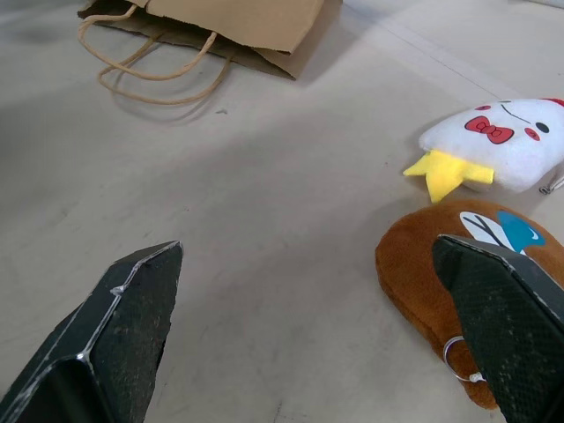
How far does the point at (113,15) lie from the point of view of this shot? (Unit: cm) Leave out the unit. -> 29.7
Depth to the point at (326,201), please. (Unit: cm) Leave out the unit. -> 20.4
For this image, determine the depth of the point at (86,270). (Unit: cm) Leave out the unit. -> 17.4
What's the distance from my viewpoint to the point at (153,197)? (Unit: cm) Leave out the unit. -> 20.1
